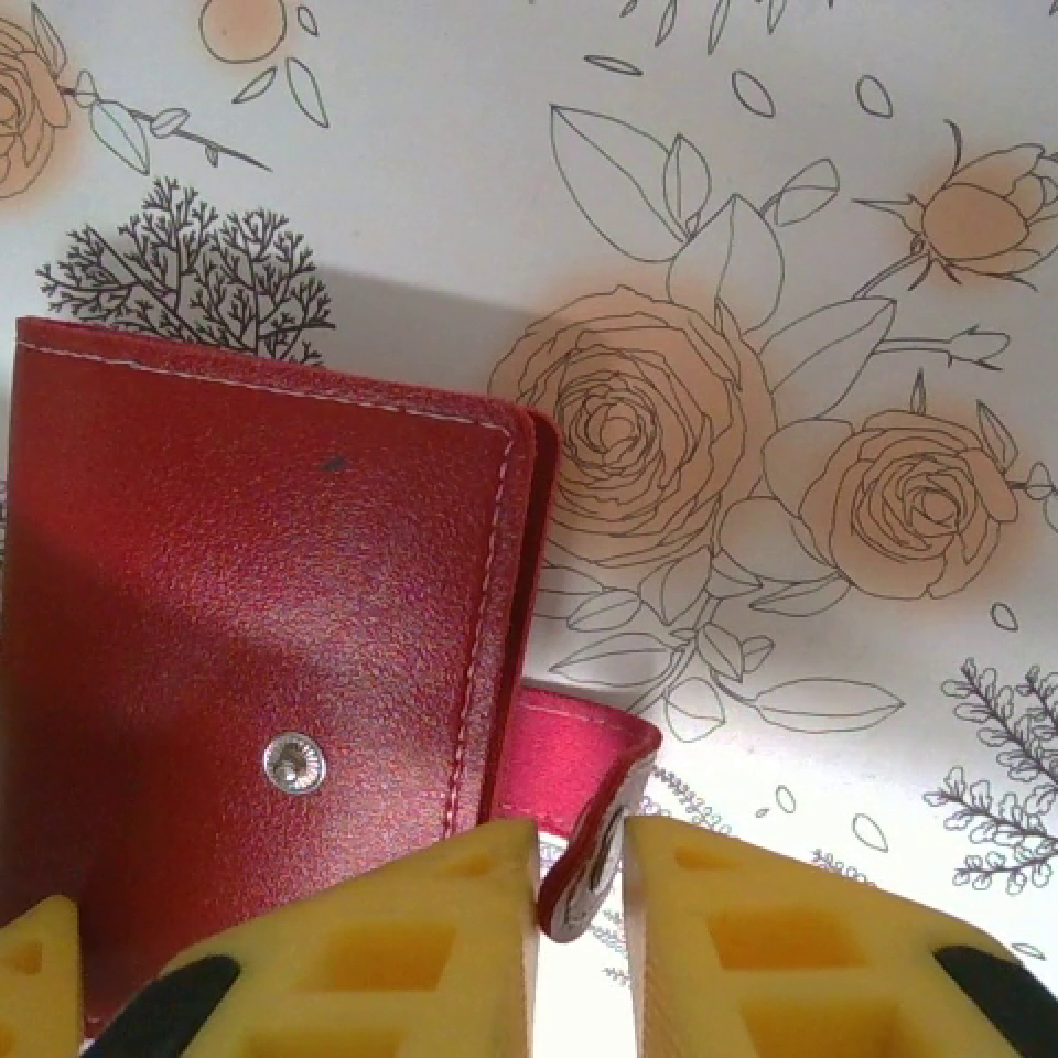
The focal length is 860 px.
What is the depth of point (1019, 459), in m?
0.12
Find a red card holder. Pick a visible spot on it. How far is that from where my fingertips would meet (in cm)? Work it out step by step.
Where the fingertips would meet: pixel (581, 856), depth ≈ 9.3 cm
Red card holder: pixel (272, 563), depth ≈ 10.9 cm
Forward = object depth - fingertip depth = 10.9 - 9.3 = 1.6 cm
Right of the fingertips ≈ -3.9 cm
Down from the fingertips ≈ -3.1 cm
Total distance = √(forward² + right² + down²) = √(1.6² + (-3.9)² + (-3.1)²) = 5.2 cm
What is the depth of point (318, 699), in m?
0.11
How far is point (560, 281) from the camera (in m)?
0.12
